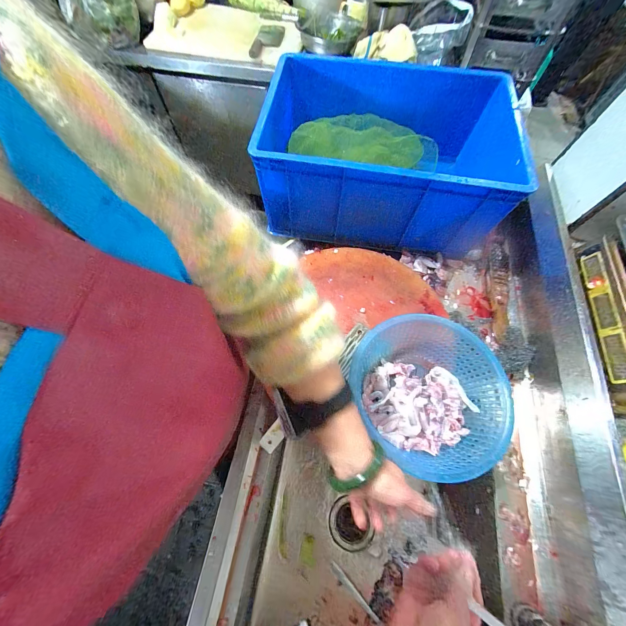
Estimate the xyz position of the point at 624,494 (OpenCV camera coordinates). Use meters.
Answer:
(0.434, 0.254, 0.374)

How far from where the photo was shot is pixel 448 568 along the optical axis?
11.67 inches

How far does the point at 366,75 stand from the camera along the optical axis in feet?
2.003

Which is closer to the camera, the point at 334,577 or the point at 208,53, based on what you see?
the point at 334,577

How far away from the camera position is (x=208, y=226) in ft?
0.647

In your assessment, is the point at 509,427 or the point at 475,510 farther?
the point at 475,510

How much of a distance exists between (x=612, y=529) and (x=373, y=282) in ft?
1.689

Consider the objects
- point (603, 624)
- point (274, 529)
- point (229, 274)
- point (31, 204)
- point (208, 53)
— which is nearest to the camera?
point (31, 204)

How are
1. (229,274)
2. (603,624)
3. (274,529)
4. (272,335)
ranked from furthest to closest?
(274,529) → (603,624) → (272,335) → (229,274)

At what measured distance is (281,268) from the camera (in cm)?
26.0

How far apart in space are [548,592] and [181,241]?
70.8 centimetres

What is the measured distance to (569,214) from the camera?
1.923 ft

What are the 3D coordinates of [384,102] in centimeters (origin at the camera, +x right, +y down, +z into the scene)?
(17.6, -52.1, 66.4)

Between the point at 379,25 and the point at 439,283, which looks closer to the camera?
the point at 439,283

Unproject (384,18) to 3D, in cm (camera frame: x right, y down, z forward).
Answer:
(27.4, -113.5, 103.6)

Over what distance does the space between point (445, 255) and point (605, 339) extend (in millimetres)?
321

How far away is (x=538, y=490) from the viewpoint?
1.554 ft

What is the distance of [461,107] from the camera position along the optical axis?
63.7 cm

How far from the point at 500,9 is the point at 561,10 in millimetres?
160

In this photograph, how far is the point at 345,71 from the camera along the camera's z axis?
2.010 ft

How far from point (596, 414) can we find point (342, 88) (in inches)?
32.97

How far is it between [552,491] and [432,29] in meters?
1.341

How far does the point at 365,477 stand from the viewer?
299 mm
